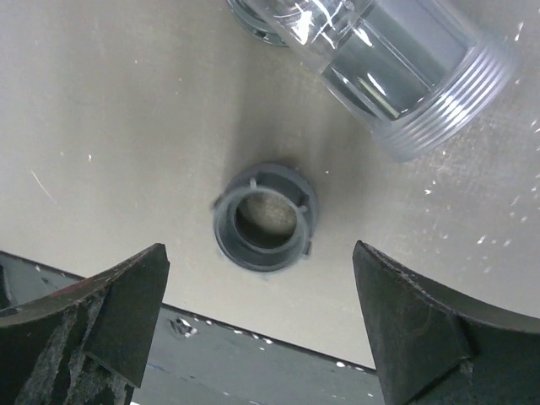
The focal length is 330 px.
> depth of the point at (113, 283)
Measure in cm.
I'd estimate 9.5 cm.
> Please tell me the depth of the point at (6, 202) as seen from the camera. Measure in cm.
The depth is 24.8 cm.
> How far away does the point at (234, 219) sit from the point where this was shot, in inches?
Around 7.9 in.
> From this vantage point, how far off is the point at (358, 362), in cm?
23.2 cm or so.
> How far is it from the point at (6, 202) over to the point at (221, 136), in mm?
Roughly 185 mm.
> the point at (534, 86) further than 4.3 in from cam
yes
